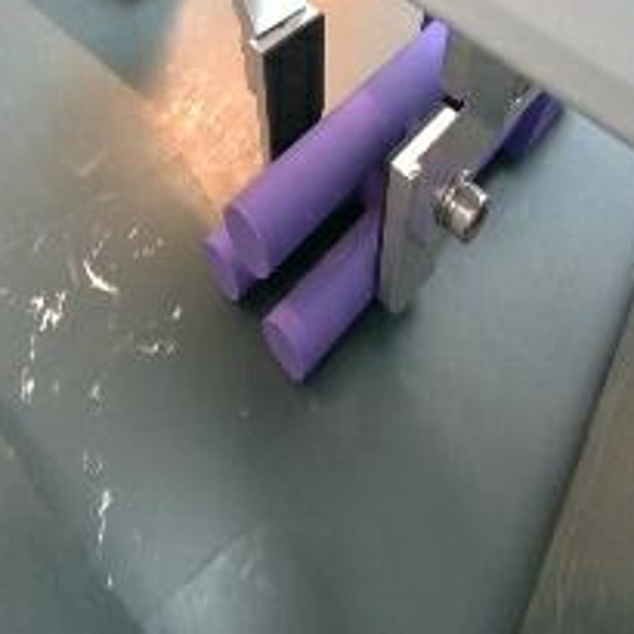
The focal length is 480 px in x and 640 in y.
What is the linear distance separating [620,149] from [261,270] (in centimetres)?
15.3

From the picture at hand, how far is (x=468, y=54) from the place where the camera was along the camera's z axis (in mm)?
107

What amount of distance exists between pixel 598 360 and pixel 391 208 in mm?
77

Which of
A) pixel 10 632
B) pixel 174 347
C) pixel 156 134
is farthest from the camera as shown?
pixel 156 134

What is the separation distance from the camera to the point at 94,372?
13.2cm

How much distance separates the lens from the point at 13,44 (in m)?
0.186

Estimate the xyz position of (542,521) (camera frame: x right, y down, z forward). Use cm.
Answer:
(5.8, 3.9, 12.3)

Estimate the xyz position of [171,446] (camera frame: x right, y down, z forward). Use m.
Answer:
(-0.037, 0.025, 0.125)

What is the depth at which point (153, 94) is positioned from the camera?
7.07 inches

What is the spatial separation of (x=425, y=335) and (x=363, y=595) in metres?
0.058

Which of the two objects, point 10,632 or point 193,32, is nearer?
point 10,632

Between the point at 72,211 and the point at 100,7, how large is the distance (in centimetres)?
8.5

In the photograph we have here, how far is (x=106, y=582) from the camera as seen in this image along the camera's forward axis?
102 mm

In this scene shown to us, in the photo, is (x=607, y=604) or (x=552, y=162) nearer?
(x=607, y=604)

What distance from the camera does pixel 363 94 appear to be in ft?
0.429

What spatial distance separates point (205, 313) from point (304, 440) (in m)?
0.041

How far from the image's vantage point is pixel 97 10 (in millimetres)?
198

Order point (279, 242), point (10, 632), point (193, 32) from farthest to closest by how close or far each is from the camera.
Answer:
point (193, 32) → point (279, 242) → point (10, 632)

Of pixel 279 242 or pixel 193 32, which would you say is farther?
pixel 193 32

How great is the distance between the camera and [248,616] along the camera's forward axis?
0.359ft

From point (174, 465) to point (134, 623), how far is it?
1.10 inches

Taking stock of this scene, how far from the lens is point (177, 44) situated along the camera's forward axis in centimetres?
19.2

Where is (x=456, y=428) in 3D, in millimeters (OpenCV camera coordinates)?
(38, 23, 132)
